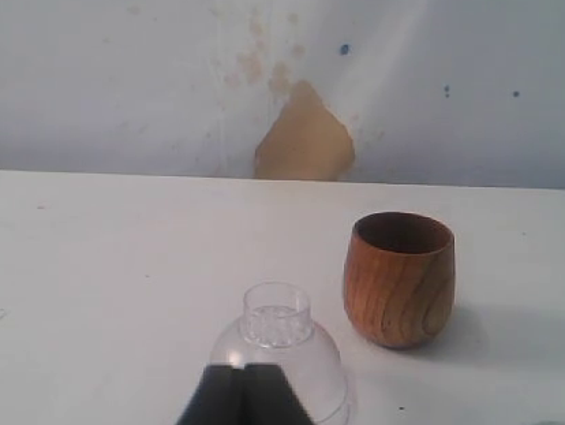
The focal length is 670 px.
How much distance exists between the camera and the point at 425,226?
1.592ft

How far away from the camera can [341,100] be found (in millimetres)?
779

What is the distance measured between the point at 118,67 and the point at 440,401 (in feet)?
1.737

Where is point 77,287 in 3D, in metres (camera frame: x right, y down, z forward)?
(-0.168, 0.061, 0.539)

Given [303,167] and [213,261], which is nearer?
[213,261]

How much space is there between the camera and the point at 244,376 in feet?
0.357

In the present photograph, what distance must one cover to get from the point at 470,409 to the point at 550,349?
0.321 ft

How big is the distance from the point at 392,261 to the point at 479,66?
0.401 meters

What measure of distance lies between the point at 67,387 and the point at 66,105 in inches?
17.73

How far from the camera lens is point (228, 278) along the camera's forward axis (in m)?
0.561

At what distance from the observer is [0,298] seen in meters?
0.519

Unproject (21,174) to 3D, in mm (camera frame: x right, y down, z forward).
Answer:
(-308, -45, 774)

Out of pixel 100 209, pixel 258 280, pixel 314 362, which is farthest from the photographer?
pixel 100 209

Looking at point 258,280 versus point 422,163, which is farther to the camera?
point 422,163

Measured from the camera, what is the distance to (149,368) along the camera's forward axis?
44.5 centimetres

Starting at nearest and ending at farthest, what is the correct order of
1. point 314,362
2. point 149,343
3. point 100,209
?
1. point 314,362
2. point 149,343
3. point 100,209

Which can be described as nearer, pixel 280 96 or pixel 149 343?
pixel 149 343

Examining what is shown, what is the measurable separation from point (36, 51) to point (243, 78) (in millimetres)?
241

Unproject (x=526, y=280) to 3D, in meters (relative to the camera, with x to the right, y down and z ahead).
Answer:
(0.198, 0.056, 0.570)

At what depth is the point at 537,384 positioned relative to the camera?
44.4 cm

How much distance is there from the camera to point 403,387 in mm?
435

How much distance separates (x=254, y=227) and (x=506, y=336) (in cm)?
25.6

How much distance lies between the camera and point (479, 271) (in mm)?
583
